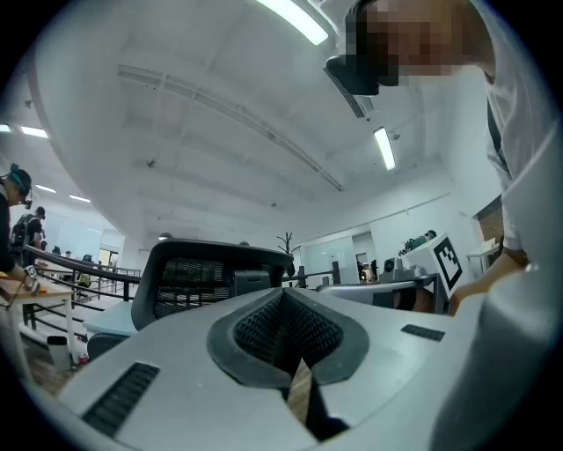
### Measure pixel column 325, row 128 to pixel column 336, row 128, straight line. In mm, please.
About 263 millimetres, straight-line.

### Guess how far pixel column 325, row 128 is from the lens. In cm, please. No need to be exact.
268 centimetres.

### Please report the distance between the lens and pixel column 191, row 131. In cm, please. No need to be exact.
Maybe 244 centimetres.

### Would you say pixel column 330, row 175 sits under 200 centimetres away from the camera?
Nope

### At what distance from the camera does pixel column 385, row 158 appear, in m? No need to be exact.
2.63 metres.

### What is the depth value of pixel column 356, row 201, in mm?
4655 millimetres from the camera.

